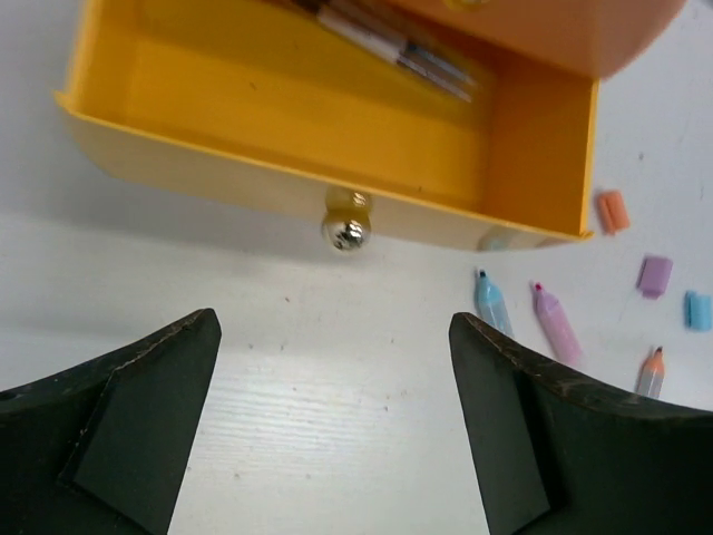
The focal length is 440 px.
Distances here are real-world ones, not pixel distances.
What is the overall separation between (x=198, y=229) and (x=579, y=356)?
0.37 meters

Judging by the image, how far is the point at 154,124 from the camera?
20.6 centimetres

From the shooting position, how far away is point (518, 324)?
0.41 metres

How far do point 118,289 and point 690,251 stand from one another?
0.59 m

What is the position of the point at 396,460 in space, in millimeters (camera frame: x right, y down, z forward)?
(39, 156, 360)

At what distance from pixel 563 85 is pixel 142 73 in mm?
211

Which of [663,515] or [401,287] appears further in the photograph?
[401,287]

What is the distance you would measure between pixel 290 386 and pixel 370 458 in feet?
0.30

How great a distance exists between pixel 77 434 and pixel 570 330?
17.14 inches

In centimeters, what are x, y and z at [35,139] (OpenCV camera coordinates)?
(-19.5, -8.2, 26.9)

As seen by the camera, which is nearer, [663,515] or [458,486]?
[663,515]

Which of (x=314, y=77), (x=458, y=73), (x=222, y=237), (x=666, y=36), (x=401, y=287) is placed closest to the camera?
(x=314, y=77)

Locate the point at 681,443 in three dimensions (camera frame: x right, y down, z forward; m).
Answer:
(0.036, 0.019, 0.047)

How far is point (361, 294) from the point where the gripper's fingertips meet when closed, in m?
0.20

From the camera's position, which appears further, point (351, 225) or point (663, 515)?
point (351, 225)

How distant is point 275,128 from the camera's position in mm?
226

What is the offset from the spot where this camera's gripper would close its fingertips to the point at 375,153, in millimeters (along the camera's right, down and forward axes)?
(21, -84, 98)

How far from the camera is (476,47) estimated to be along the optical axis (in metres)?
0.26

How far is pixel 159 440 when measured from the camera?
0.11 meters

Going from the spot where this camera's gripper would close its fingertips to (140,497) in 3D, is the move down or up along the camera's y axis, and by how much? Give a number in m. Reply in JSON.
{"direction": "down", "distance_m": 0.034}

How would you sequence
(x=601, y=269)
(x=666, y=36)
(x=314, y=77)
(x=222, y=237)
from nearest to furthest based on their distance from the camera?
1. (x=314, y=77)
2. (x=222, y=237)
3. (x=601, y=269)
4. (x=666, y=36)

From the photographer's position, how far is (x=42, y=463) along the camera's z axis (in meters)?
0.07

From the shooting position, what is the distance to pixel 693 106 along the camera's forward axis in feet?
1.68

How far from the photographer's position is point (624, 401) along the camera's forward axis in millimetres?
74

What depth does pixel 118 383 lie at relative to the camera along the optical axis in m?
0.09

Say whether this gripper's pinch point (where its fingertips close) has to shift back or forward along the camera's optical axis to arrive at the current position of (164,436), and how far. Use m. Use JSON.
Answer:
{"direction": "back", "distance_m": 0.039}

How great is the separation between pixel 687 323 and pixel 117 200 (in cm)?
59.8
